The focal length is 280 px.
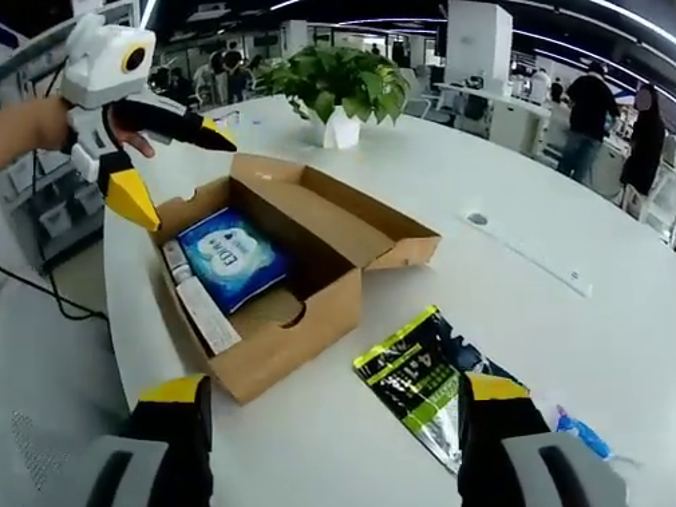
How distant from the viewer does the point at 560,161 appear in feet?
6.63

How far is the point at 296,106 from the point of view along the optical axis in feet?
2.55

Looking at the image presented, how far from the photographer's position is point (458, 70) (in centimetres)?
409.3

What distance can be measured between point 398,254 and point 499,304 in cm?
17.3

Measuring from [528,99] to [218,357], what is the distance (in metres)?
5.51

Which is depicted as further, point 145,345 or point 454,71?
point 454,71

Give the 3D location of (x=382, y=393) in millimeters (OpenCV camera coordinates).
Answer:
(43, 134, 243)

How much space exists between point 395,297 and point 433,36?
20.339ft

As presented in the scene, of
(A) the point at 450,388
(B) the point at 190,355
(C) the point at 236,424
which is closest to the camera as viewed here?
(C) the point at 236,424

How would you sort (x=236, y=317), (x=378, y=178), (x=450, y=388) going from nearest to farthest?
1. (x=450, y=388)
2. (x=236, y=317)
3. (x=378, y=178)

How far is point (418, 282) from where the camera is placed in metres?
0.36

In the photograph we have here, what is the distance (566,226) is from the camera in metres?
0.47

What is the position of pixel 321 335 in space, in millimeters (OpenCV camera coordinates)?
(-15, 78, 262)

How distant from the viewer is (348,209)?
45.6 centimetres

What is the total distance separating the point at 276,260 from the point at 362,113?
0.48m

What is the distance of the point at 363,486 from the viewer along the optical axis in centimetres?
17.5

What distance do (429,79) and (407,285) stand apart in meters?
5.28

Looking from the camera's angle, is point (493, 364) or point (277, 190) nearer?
point (493, 364)

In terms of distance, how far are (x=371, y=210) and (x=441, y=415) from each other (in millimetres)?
302

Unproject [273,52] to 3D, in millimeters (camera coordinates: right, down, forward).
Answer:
(-1444, -4596, 5127)

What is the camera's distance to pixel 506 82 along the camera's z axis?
2.68m

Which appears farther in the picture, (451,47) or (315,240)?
(451,47)

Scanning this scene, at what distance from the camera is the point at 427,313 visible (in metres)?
0.30
